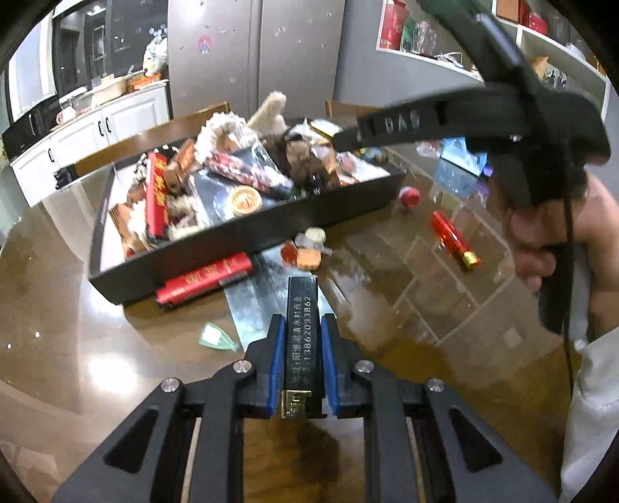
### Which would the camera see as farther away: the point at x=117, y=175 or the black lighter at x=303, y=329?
The point at x=117, y=175.

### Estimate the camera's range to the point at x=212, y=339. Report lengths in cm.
13.8 cm.

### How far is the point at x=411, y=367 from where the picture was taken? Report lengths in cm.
14.5 cm.

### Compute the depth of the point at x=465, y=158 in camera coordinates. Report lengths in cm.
37.8 cm.

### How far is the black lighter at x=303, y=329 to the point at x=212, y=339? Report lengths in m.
0.066 m.

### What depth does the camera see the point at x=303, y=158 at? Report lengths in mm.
180 mm.

